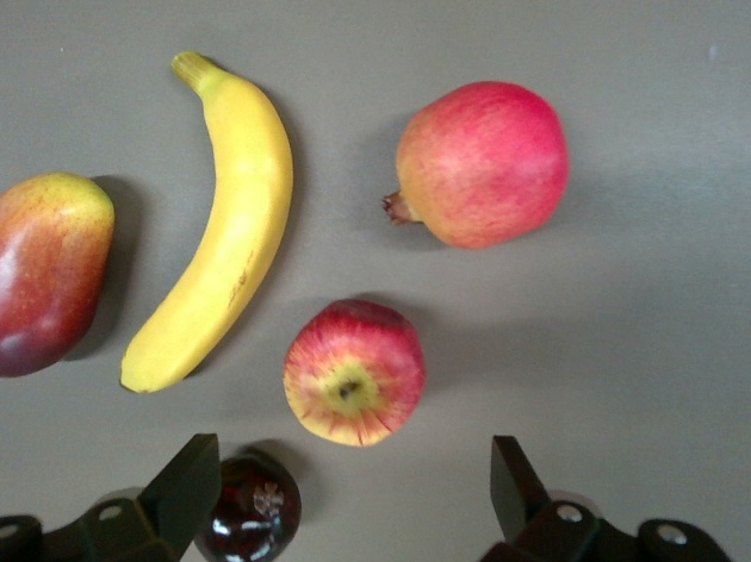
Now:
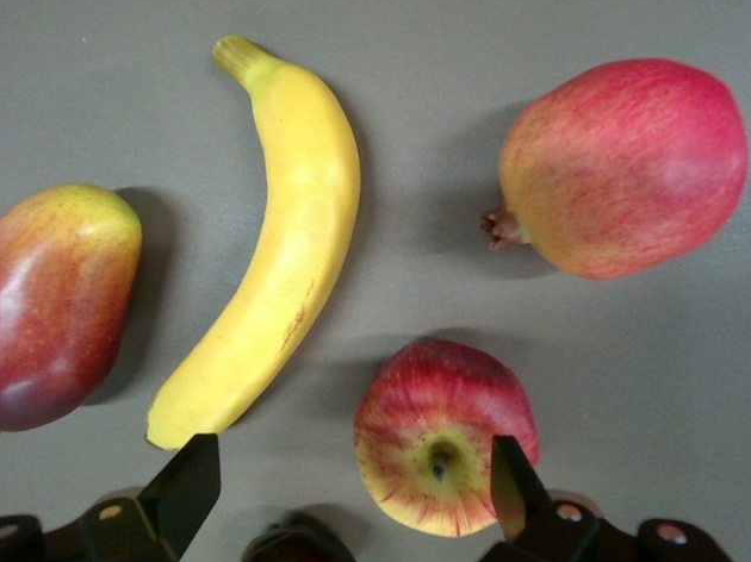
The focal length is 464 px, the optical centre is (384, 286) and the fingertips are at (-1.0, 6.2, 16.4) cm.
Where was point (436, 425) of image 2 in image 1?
[342, 359]
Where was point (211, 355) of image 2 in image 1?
[172, 312]
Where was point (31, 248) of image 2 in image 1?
[23, 224]
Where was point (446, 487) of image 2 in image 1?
[350, 406]
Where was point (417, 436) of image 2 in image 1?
[328, 367]
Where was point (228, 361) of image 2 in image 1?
[186, 316]
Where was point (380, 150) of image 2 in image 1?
[312, 146]
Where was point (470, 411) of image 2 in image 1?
[366, 347]
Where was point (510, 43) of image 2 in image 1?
[414, 60]
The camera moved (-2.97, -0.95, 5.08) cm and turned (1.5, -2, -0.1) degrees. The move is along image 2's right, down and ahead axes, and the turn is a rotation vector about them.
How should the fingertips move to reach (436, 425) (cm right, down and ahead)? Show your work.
Same point in image 1: (342, 359)
Lens distortion: small
Without the rotation = (342, 359) rotated by (-1.5, 2, 0.1) degrees = (358, 371)
Parallax in x = 358 − 436 = -78 px
Pixels from centre = 358 − 384 = -26 px
Depth = (focal length × move right − pixels from centre × move ahead) / parallax = (464 × (-2.97) − (-26) × 5.08) / (-78) = (-1378.08 − (-132.08)) / (-78) = -1246 / (-78) = 16.0 cm
Right of the camera = (x − centre x) × depth / focal length = (436 − 384) × 16.0 / 464 = 1.8 cm
Down from the camera = (y − centre y) × depth / focal length = (425 − 286) × 16.0 / 464 = 4.8 cm
From the fingertips = (right, down, depth) − fingertips = (1.8, 4.8, 16.0) − (-1.0, 6.2, 16.4) = (2.8, -1.4, -0.4) cm
Between the fingers? maybe
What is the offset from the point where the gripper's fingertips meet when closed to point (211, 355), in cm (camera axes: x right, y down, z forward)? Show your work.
Same point in image 1: (172, 312)
Lens distortion: small
Without the rotation = (172, 312) rotated by (-1.5, 2, 0.1) degrees = (191, 323)
Parallax in y = 323 − 355 = -32 px
Pixels from centre = 323 − 286 = 37 px
Depth = (focal length × move down − pixels from centre × move ahead) / parallax = (464 × (-0.95) − 37 × 5.08) / (-32) = (-440.8 − 187.96) / (-32) = -628.76 / (-32) = 19.6 cm
Right of the camera = (x − centre x) × depth / focal length = (211 − 384) × 19.6 / 464 = -7.3 cm
Down from the camera = (y − centre y) × depth / focal length = (355 − 286) × 19.6 / 464 = 2.9 cm
From the fingertips = (right, down, depth) − fingertips = (-7.3, 2.9, 19.6) − (-1.0, 6.2, 16.4) = (-6.3, -3.3, 3.2) cm
Between the fingers? no
